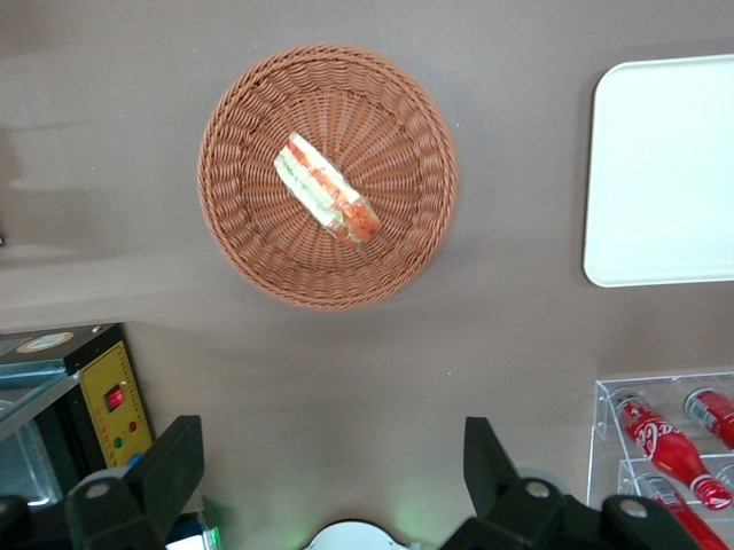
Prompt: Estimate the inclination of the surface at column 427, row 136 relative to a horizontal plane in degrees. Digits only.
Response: 59

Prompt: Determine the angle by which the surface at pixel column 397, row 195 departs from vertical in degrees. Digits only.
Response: 86

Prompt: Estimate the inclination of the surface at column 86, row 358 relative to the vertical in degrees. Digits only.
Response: 0

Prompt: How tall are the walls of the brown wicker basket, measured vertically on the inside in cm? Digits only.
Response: 5

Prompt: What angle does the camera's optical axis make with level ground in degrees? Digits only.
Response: 75

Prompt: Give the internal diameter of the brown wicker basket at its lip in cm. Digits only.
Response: 27

